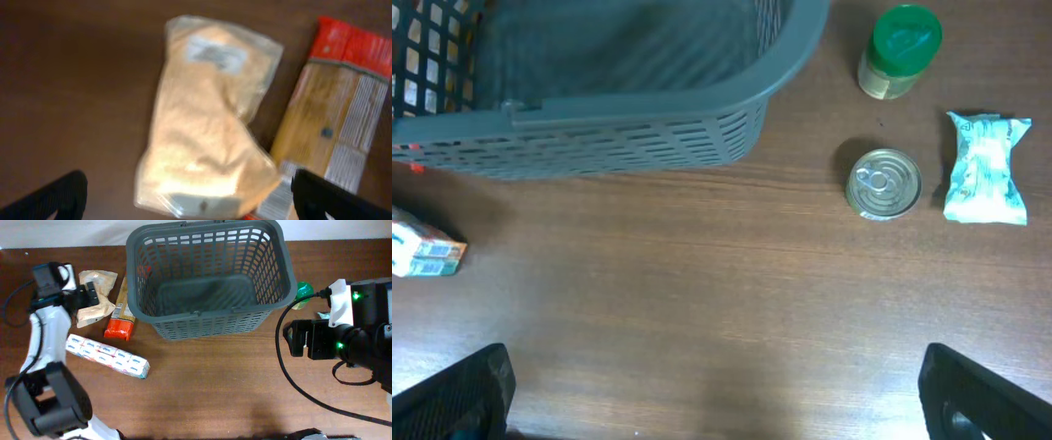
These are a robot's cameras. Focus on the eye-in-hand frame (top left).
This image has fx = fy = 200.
**Question:** Euclidean distance, fingertips → the bag at 208,123? No need to be exact.
**Answer:** 5 in, roughly.

**Question:** how much do we shift the wrist sideways to center the fingers on the pasta pack at 343,116
No need to be exact.
**Answer:** I'd say 6 in to the right.

**Question:** Along the tool's pointing axis, how far past the tip is the pasta pack at 343,116? No need to be exact.
**Answer:** The pasta pack at 343,116 is 4 in ahead.

